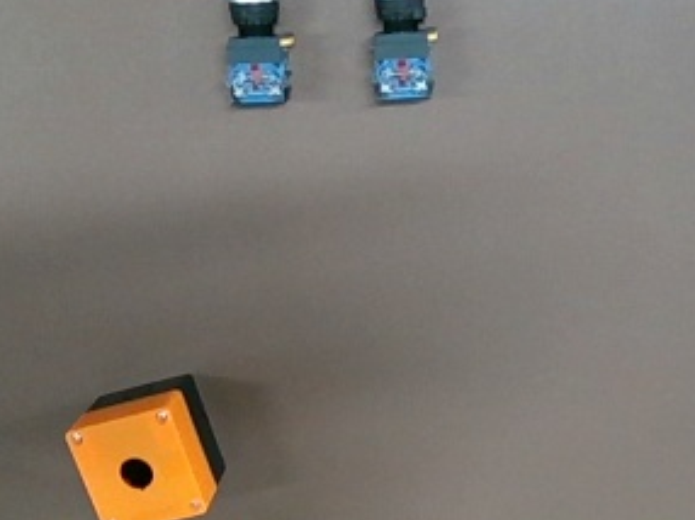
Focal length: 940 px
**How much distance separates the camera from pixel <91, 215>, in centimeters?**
63.7 centimeters

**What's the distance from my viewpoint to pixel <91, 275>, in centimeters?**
64.7 centimeters

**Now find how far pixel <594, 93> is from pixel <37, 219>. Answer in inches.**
14.6 inches

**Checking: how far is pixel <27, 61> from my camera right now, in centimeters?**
61.7 centimeters

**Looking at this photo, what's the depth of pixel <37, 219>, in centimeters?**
64.1 centimeters

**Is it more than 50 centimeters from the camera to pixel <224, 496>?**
yes

